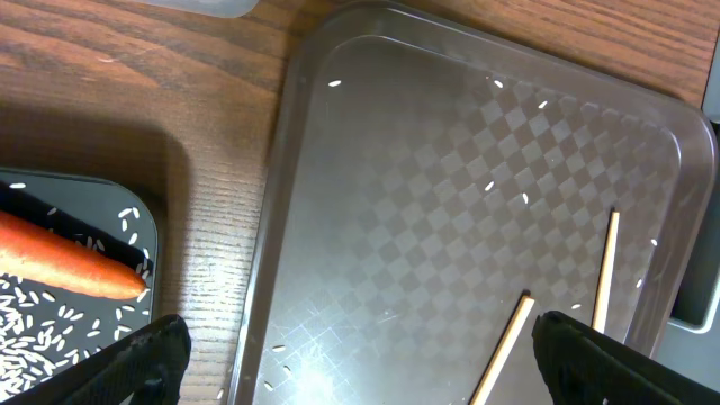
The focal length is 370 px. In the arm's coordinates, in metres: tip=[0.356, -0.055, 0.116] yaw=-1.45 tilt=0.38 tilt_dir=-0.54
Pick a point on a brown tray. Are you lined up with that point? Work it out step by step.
Brown tray: at (466, 147)
Going straight down, the gripper lands at: (311, 229)
Error right in the image ≈ 0.094 m
Error up in the image ≈ 0.047 m
Image right, in the arm's axes = (cos(yaw), sin(yaw)) = (cos(-1.45), sin(-1.45)) = (0.121, -0.993)
Image up, in the arm's axes = (-sin(yaw), cos(yaw)) = (0.993, 0.121)
Move = error right · image right + error up · image up = 0.094 · (0.121, -0.993) + 0.047 · (0.993, 0.121) = (0.058, -0.088) m
New position = tip + move = (0.356, -0.055) + (0.058, -0.088) = (0.414, -0.143) m
Length of the move = √(0.058² + (-0.088)²) = 0.105 m
Lined up (within 0.02 m)? 0.105 ≥ 0.02, so no
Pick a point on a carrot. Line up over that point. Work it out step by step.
Carrot: at (41, 258)
Going straight down, the gripper lands at: (311, 229)
Error right in the image ≈ -0.126 m
Error up in the image ≈ -0.005 m
Image right, in the arm's axes = (cos(yaw), sin(yaw)) = (cos(-1.45), sin(-1.45)) = (0.121, -0.993)
Image up, in the arm's axes = (-sin(yaw), cos(yaw)) = (0.993, 0.121)
Move = error right · image right + error up · image up = -0.126 · (0.121, -0.993) + (-0.005) · (0.993, 0.121) = (-0.020, 0.125) m
New position = tip + move = (0.356, -0.055) + (-0.020, 0.125) = (0.336, 0.070) m
Length of the move = √((-0.020)² + 0.125²) = 0.127 m
Lined up before the move (within 0.02 m)? 0.127 ≥ 0.02, so no
